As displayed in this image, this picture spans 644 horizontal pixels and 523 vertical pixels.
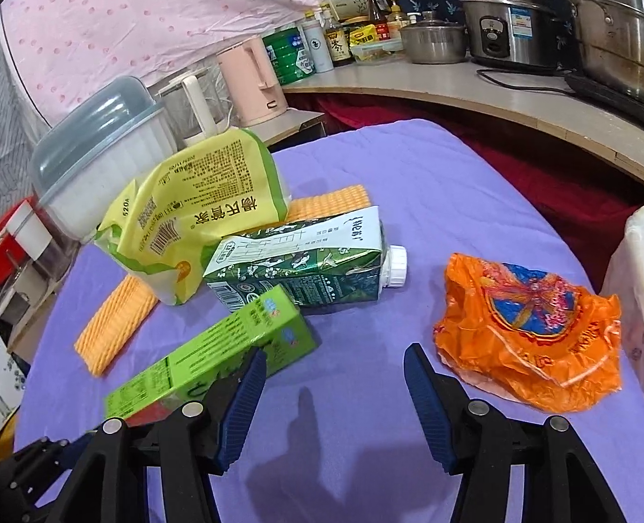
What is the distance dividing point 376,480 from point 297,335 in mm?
90

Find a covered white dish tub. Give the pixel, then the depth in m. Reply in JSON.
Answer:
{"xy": [99, 161], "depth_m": 0.486}

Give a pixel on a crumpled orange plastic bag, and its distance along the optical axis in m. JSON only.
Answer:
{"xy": [531, 335], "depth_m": 0.122}

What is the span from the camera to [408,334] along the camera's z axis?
0.165 meters

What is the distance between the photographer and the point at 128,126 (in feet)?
1.617

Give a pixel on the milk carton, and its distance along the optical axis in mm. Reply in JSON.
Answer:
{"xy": [306, 265], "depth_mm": 168}

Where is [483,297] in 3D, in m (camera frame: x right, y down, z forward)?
(0.091, 0.019, 0.146)

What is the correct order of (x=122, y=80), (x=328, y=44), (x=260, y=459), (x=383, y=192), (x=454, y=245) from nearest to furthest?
(x=260, y=459) < (x=454, y=245) < (x=383, y=192) < (x=122, y=80) < (x=328, y=44)

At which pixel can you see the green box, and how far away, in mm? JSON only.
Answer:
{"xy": [212, 354], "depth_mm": 145}

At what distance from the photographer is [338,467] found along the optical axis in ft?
0.395

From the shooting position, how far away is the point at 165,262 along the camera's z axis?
20.3 cm

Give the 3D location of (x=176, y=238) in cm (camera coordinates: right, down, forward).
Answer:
(-11.4, -1.9, 20.8)

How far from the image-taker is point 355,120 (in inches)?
24.10

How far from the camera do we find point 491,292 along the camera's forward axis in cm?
15.2

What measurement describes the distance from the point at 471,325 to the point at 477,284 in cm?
3.3

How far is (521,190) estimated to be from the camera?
0.380m

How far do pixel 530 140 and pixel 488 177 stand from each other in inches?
9.47

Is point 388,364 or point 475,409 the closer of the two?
point 475,409

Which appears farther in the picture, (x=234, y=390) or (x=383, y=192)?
(x=383, y=192)

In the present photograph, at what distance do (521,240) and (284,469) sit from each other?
228 millimetres

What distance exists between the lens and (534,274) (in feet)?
0.502
